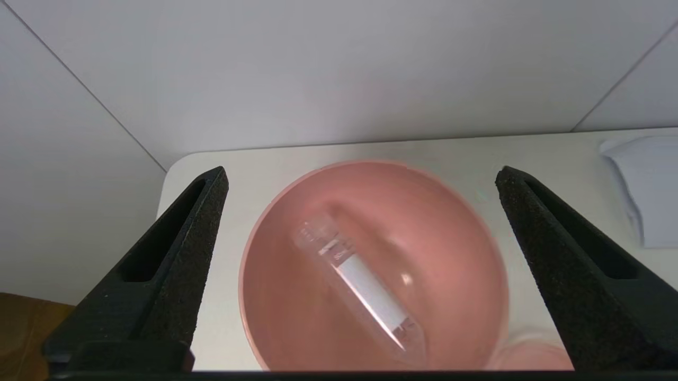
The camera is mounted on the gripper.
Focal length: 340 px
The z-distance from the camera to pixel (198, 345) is 250 mm.
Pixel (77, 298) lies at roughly 703 mm from the camera.
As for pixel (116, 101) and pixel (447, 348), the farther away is pixel (116, 101).
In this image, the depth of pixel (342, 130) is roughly 304 mm.
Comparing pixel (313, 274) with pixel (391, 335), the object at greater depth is pixel (313, 274).
